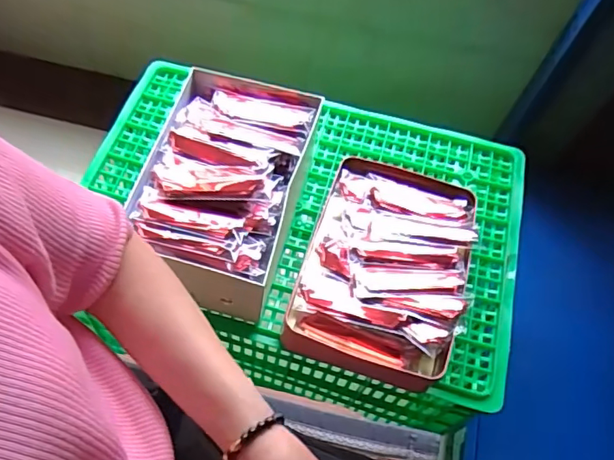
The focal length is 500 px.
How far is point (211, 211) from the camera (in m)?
0.652
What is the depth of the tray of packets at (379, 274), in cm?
68.0
